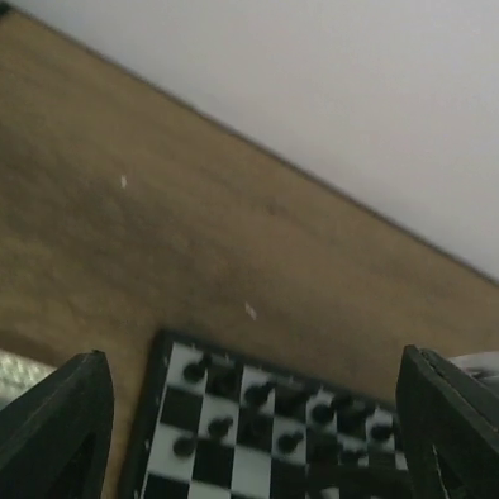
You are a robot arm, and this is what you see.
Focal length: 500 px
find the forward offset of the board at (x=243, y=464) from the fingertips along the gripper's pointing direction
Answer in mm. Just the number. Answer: 182
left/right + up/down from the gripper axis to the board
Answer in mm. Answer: left by 8, down by 266
